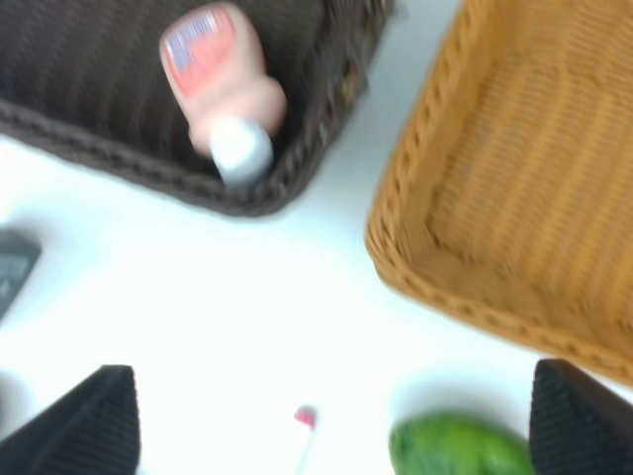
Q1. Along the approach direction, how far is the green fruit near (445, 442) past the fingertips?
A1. 5.4 inches.

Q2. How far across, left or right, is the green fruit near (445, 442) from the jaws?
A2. I'd say 2.3 inches right.

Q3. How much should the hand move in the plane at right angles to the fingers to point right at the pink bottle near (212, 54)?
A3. 2.2 inches left and 1.8 inches up should do it.

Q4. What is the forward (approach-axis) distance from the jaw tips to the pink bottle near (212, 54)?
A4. 8.6 inches in the pointing direction.

